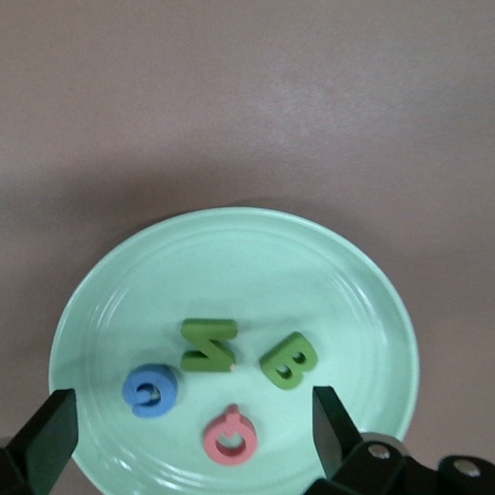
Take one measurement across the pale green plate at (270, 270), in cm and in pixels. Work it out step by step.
Real size ≈ 19.3 cm
Opposite edges: (52, 351), (417, 351)
Apparent size = 417 − 52 = 365 px
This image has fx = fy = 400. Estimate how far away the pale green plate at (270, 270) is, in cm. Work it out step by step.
Depth = focal length × real size ÷ apparent size = 400 × 19.3 ÷ 365 = 21.2 cm
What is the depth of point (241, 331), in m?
0.230
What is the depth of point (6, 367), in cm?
23.8
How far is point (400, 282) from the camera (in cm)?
22.9
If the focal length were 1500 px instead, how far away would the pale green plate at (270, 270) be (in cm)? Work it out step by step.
Depth = focal length × real size ÷ apparent size = 1500 × 19.3 ÷ 365 = 79.3 cm
